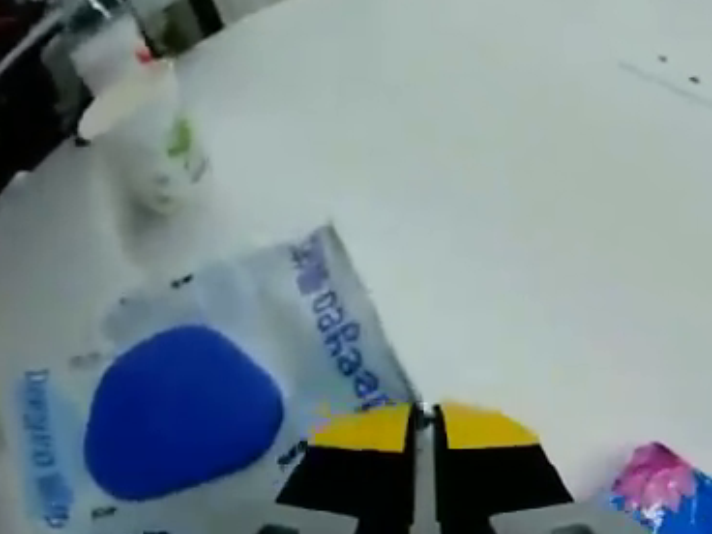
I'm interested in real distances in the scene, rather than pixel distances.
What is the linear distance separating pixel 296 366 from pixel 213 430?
0.143ft

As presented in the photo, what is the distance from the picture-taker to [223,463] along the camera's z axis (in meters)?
0.137

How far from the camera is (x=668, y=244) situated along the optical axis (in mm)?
147

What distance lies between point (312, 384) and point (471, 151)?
146mm

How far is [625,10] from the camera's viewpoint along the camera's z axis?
27.9cm

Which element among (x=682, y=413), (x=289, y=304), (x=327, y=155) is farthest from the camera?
(x=327, y=155)

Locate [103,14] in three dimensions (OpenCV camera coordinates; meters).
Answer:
(-0.174, -0.155, 0.194)

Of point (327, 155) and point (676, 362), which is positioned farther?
point (327, 155)

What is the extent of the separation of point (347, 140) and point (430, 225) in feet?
0.293

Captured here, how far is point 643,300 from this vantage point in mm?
138

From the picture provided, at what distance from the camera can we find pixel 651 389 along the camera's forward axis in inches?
4.68

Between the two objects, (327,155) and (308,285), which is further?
(327,155)

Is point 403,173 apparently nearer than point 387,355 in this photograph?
No

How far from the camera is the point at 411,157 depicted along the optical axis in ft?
0.723

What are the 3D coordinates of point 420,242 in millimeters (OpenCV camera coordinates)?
(30, -11, 186)

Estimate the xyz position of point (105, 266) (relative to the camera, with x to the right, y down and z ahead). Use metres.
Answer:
(-0.168, 0.004, 0.237)

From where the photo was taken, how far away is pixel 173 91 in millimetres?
195

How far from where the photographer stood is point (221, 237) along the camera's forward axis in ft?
0.731

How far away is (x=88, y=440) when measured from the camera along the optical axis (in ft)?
0.501

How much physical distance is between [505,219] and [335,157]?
10.8 centimetres

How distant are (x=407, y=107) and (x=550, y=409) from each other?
0.200 meters

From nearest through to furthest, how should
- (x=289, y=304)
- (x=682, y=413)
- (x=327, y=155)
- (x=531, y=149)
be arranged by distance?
1. (x=682, y=413)
2. (x=289, y=304)
3. (x=531, y=149)
4. (x=327, y=155)

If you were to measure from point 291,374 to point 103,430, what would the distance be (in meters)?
0.098
